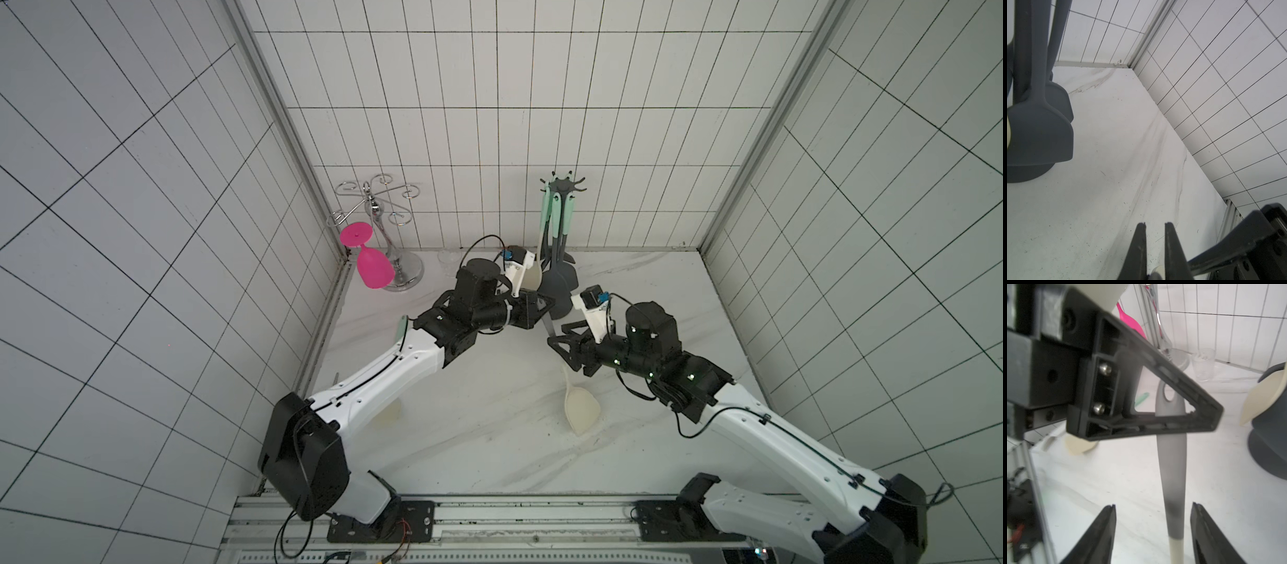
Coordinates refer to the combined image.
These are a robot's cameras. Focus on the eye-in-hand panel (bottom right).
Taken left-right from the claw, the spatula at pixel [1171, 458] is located 1.2 centimeters to the right.
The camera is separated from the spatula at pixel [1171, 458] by 10.7 centimeters.
